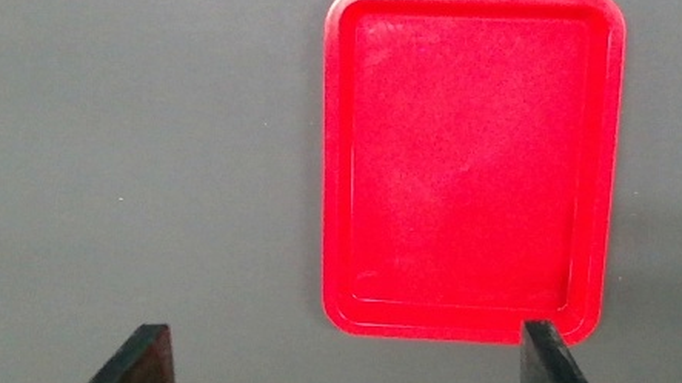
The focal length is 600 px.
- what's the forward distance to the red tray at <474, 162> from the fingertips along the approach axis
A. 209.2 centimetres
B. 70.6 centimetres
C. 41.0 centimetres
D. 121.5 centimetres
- C. 41.0 centimetres
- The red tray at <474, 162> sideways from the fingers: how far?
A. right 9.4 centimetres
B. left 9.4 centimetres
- A. right 9.4 centimetres
